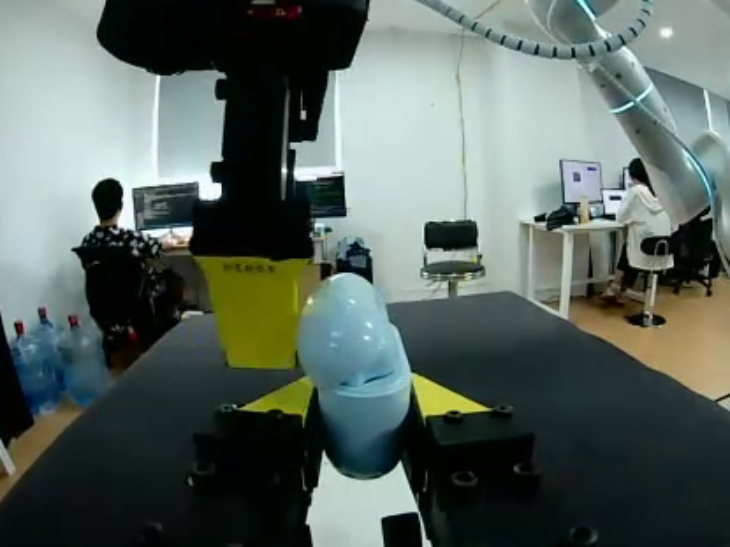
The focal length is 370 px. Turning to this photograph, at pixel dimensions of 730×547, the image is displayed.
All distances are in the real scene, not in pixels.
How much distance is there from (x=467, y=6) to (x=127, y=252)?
296.4 centimetres

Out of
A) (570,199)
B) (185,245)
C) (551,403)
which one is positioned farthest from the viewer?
(570,199)

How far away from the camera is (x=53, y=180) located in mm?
1721

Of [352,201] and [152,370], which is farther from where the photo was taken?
[352,201]

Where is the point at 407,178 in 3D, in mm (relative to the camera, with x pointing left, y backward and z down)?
(-333, -2833, -743)

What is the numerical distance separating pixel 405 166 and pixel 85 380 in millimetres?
2635

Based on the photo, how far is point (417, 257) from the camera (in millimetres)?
2934

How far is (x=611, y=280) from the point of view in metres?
2.915

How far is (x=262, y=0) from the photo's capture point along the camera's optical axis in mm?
91

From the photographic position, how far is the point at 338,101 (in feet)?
8.839

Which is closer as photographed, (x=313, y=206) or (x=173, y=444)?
(x=173, y=444)

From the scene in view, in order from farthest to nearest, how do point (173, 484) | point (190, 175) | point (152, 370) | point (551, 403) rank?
1. point (190, 175)
2. point (152, 370)
3. point (551, 403)
4. point (173, 484)

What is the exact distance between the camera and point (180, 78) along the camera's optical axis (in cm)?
254.3

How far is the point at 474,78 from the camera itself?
273.3 centimetres

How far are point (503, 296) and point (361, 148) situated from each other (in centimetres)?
230.7

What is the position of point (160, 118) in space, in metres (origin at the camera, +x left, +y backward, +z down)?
(1.735, -2.592, -1.270)

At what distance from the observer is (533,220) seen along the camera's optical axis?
8.296 feet

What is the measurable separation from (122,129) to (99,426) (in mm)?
3106

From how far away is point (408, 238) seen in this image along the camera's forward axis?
2907 mm

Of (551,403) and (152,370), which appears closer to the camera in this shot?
(551,403)

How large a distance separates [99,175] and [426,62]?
279.6 cm

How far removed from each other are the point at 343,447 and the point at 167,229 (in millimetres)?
2853

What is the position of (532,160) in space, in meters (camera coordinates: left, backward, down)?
(-1.383, -2.732, -0.901)
